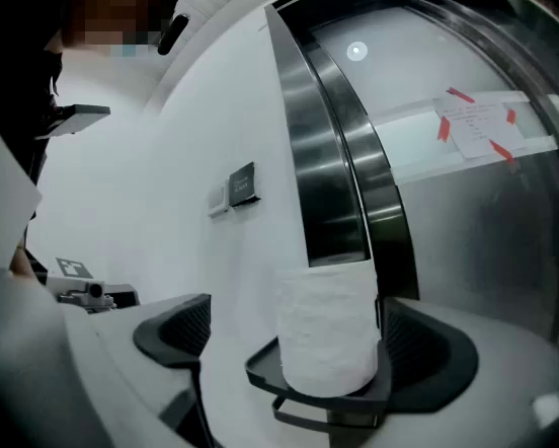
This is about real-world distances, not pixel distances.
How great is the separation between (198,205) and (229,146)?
0.207 meters

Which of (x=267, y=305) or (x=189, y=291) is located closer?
(x=267, y=305)

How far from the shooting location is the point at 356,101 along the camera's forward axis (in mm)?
387

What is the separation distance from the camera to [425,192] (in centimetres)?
28.3

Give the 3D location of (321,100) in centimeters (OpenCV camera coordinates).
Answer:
(7.0, -21.7, 21.9)

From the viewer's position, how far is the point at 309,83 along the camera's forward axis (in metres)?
0.239

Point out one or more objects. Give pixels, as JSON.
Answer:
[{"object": "roll", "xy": [328, 327]}, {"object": "holder", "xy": [344, 404]}]

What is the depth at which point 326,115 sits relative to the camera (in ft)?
0.694

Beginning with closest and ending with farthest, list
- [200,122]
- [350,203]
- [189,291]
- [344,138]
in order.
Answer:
1. [350,203]
2. [344,138]
3. [189,291]
4. [200,122]

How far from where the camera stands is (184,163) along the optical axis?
1.903 feet

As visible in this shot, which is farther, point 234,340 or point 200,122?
point 200,122

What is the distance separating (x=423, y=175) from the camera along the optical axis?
28.7cm

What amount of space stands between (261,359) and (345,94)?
703mm

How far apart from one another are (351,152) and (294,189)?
25.1 centimetres

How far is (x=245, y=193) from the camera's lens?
33.6cm

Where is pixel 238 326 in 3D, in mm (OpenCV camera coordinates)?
(-101, 245, 324)

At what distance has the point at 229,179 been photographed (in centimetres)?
37.9

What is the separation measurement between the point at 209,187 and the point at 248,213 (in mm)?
201
